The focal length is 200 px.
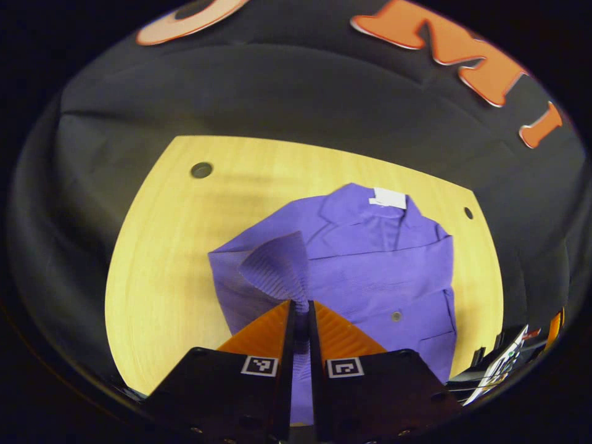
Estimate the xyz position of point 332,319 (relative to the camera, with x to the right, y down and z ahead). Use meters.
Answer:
(0.024, 0.074, 0.115)

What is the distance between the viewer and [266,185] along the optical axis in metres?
0.439

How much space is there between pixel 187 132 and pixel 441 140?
65.9cm

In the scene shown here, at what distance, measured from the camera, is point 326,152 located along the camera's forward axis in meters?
0.516

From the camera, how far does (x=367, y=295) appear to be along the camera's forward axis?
33.5 cm

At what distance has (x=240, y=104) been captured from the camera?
0.333 meters

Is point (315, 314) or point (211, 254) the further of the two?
point (211, 254)

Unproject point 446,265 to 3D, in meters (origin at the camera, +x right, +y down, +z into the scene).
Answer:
(0.389, 0.126, 0.390)

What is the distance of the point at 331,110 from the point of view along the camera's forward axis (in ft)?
1.117

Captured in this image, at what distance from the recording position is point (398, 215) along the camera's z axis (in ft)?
1.481

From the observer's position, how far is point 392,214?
0.450 metres

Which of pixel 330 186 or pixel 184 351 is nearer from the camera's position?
pixel 184 351

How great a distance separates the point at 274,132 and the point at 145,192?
0.356 metres

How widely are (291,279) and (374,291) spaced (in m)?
0.257

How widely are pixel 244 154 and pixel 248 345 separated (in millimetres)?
487

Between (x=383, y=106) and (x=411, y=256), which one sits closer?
(x=383, y=106)

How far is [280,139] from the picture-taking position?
482mm

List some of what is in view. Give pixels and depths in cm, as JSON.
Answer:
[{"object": "sleeve", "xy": [278, 269], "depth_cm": 16.6}, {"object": "table", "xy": [167, 246], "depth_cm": 32.5}, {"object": "purple garment", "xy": [367, 266], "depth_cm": 36.5}]
